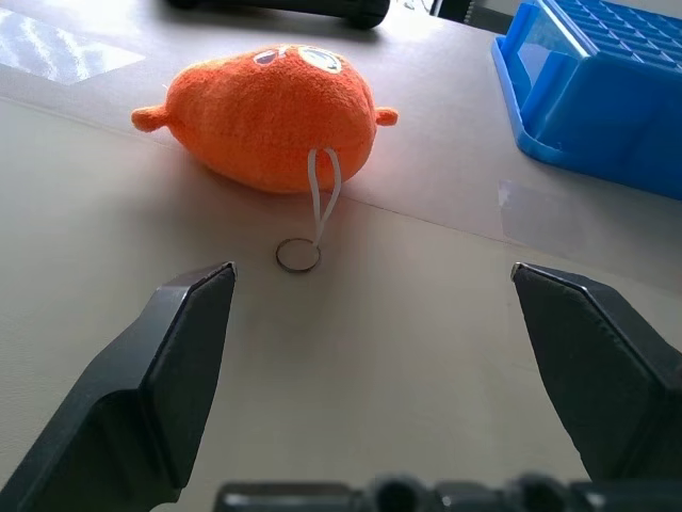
| orange toy (x, y) | (261, 115) |
| distance camera to the point at (12, 129) (cm) | 22 |
